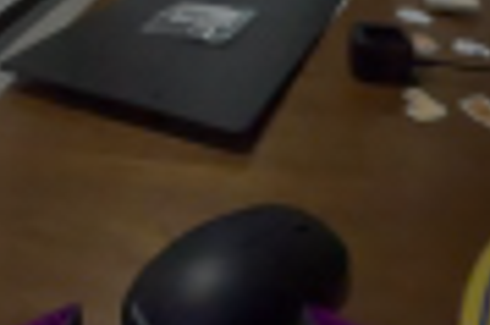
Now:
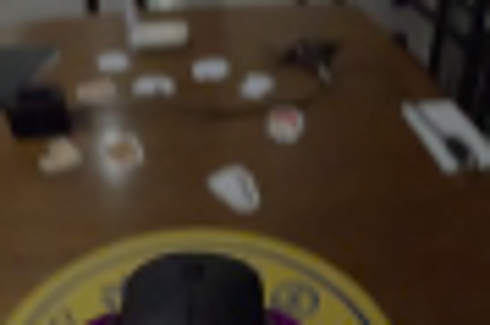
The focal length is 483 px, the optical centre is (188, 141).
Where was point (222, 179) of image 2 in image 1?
out of view
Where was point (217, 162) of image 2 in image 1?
out of view
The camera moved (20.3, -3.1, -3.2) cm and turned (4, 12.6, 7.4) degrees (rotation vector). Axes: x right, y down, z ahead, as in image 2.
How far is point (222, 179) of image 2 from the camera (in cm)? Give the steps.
In image 1: out of view, so can't triangulate
Depth: about 35.8 cm
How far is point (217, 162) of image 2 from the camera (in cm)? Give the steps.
In image 1: out of view, so can't triangulate
Depth: about 37.6 cm
